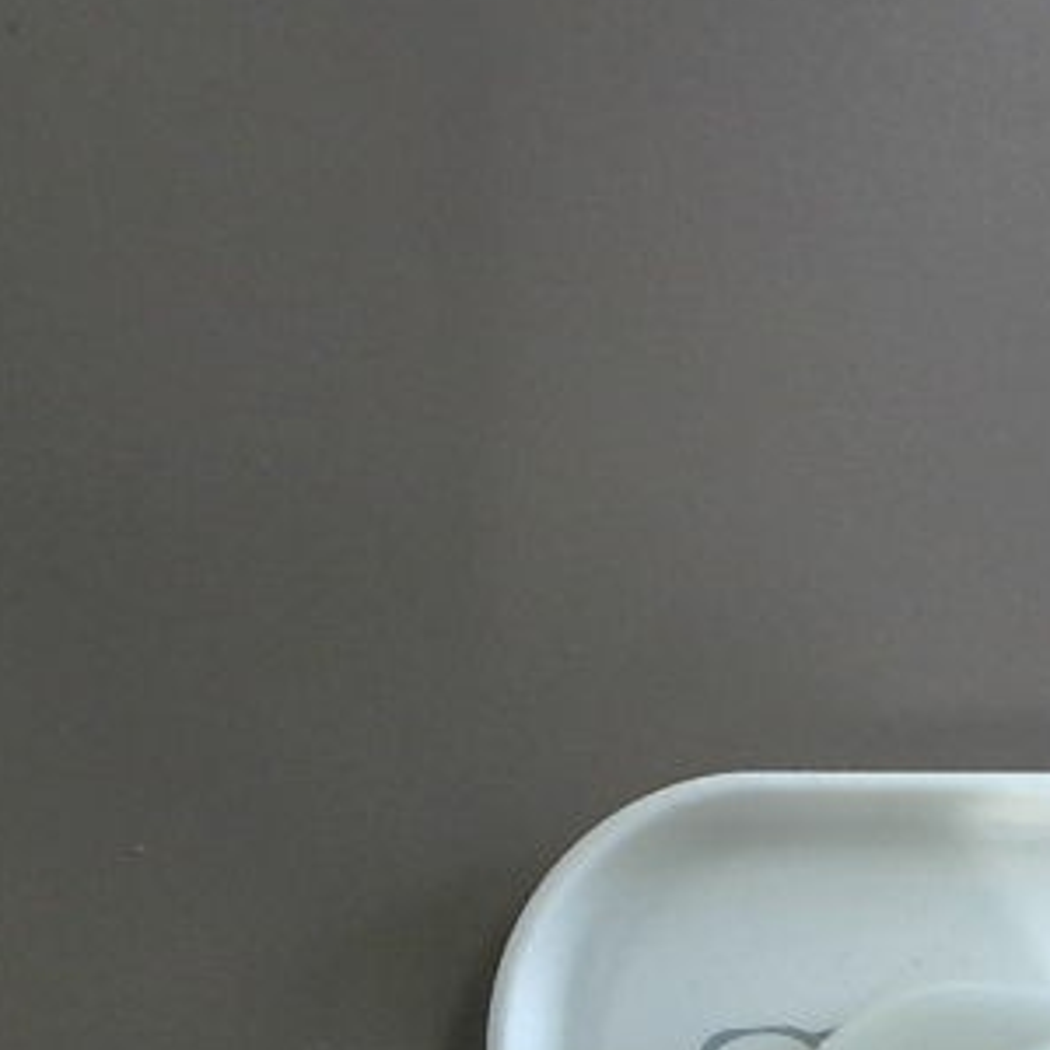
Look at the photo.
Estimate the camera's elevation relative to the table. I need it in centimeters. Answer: About 23.4 cm
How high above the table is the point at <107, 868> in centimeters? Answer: About 0.0 cm
